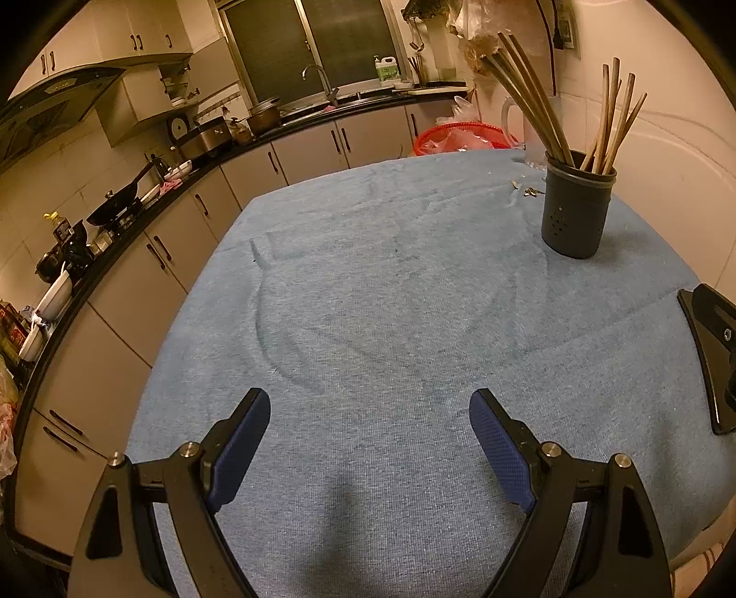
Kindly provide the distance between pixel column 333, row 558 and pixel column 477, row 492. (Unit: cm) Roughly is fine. 9
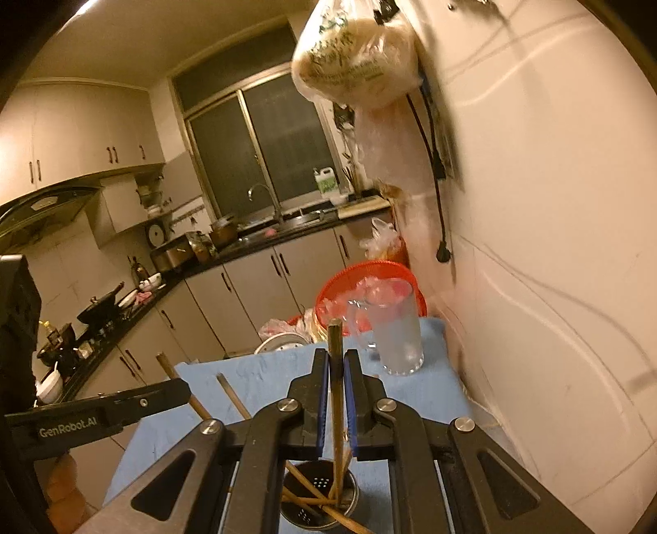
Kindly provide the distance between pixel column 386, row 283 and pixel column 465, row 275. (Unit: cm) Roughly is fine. 23
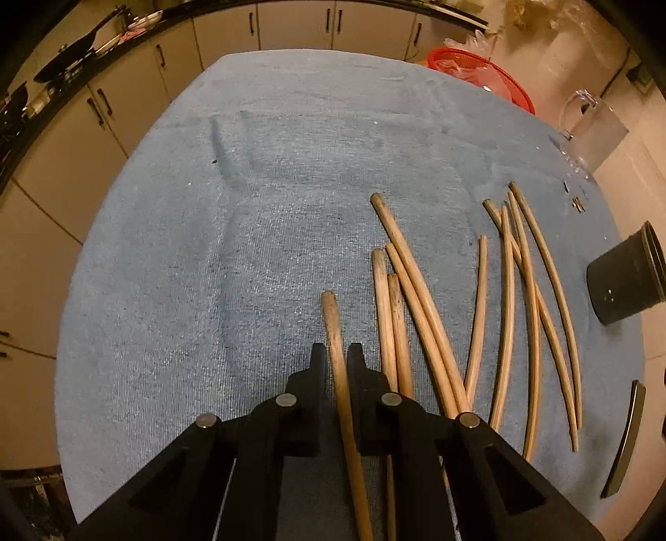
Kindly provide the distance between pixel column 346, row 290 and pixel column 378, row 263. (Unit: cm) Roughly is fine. 2
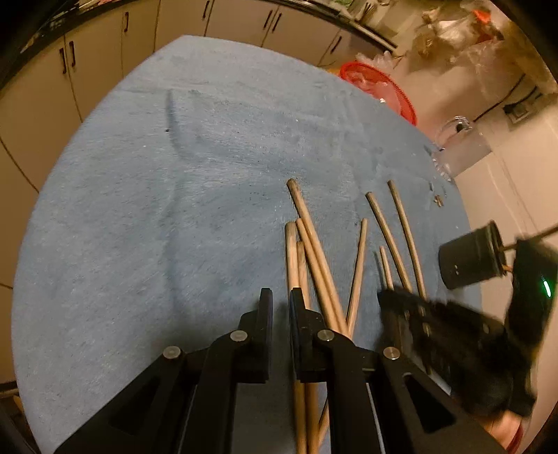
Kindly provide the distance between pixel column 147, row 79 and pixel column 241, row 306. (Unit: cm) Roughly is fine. 28
